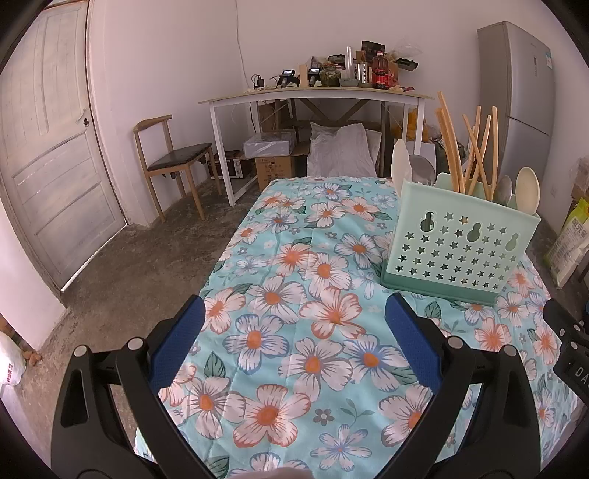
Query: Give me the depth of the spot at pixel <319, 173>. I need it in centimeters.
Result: 149.9 cm
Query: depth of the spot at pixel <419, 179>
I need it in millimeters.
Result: 252 mm
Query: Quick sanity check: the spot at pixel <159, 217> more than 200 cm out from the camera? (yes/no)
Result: no
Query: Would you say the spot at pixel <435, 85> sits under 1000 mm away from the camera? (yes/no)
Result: no
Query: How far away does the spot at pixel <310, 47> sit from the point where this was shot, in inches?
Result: 65.2 in
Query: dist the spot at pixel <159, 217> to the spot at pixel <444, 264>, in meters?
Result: 1.703 m
